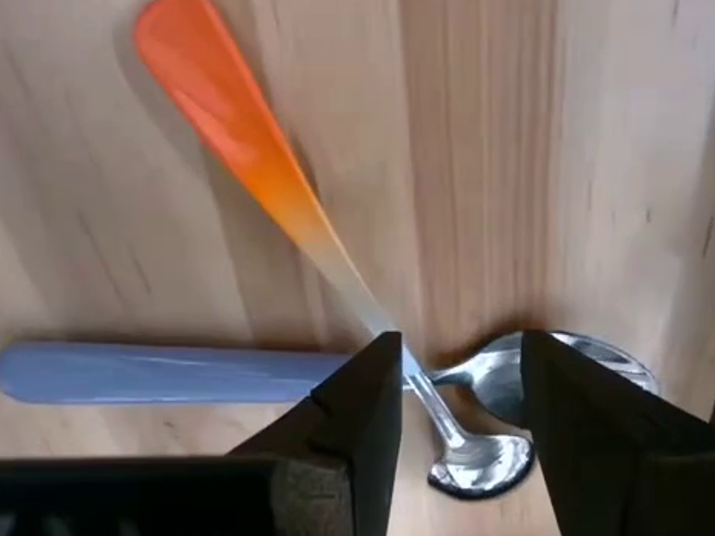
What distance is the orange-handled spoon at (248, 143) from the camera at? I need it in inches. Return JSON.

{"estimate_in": 4.3}

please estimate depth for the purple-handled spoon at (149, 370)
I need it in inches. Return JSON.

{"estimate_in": 5.2}

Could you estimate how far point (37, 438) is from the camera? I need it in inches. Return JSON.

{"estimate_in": 5.9}

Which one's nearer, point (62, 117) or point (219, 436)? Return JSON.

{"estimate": "point (62, 117)"}

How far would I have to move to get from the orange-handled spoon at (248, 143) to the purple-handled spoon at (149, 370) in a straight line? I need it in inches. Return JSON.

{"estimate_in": 2.6}

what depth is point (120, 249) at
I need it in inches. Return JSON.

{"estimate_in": 4.9}

